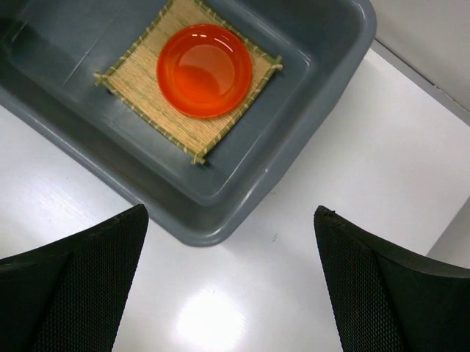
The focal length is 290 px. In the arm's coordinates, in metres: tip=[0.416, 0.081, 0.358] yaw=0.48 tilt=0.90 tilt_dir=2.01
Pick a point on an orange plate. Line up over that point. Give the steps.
Orange plate: at (204, 64)
Going straight down, the gripper lands at: (230, 190)
Gap right in the picture ~ -0.043 m
Gap up in the picture ~ 0.207 m
Picture right, in the arm's axes = (cos(yaw), sin(yaw)) = (cos(0.48), sin(0.48)) = (0.887, 0.462)
Picture up, in the arm's axes = (-sin(yaw), cos(yaw)) = (-0.462, 0.887)
Move = gap right * picture right + gap up * picture up = -0.043 * (0.887, 0.462) + 0.207 * (-0.462, 0.887) = (-0.134, 0.164) m
Goal = tip + move = (0.416, 0.081) + (-0.134, 0.164) = (0.282, 0.245) m
Length of the move = sqrt((-0.134)**2 + 0.164**2) = 0.212 m
Already lined up (within 0.02 m)? 0.212 >= 0.02, so no
